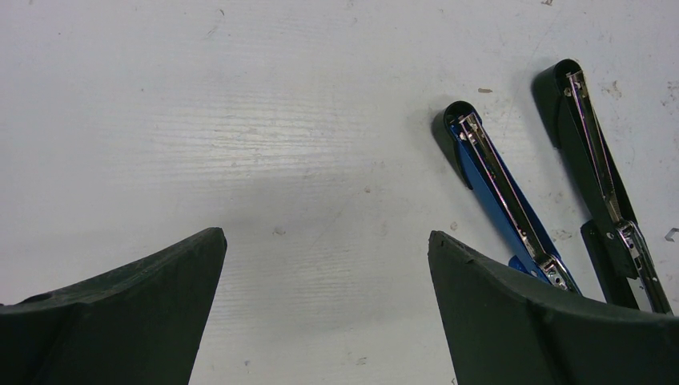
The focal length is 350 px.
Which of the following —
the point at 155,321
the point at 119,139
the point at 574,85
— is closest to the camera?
the point at 155,321

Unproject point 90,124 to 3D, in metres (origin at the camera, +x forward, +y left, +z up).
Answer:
(0.221, 0.159, 0.046)

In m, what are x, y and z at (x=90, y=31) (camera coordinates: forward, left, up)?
(0.217, 0.157, 0.105)

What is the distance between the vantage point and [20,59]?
0.211m

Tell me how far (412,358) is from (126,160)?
0.256 meters

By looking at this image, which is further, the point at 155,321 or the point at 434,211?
the point at 434,211

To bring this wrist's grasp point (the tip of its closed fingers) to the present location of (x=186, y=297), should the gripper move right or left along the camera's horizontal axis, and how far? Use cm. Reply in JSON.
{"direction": "left", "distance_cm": 4.4}

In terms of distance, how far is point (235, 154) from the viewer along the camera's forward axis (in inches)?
9.43

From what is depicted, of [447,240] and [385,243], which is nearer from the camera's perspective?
[447,240]

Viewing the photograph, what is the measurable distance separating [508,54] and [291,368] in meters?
0.297

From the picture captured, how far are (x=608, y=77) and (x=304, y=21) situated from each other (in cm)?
26.4

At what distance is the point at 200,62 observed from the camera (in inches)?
9.11

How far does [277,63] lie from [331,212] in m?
0.112

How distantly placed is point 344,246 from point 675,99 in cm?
33.0

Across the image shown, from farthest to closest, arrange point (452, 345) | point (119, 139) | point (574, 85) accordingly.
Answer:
point (574, 85), point (119, 139), point (452, 345)

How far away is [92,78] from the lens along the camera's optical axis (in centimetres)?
21.9

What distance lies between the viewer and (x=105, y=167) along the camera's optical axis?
224 mm

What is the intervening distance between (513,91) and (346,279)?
0.659 ft

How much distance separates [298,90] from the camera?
0.245 meters

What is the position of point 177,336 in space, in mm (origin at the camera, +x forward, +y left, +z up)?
(106, 49, -43)

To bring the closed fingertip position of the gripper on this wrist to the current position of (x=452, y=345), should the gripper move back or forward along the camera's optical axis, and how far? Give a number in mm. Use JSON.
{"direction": "back", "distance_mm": 32}

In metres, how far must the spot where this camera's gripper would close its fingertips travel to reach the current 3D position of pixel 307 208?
0.104

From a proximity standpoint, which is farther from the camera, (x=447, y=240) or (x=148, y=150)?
(x=148, y=150)

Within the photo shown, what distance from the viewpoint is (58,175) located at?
0.718ft

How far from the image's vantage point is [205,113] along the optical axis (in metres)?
0.234

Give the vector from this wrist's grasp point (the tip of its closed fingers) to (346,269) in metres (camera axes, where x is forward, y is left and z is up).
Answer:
(0.111, -0.012, -0.037)

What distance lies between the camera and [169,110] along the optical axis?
22.9 centimetres
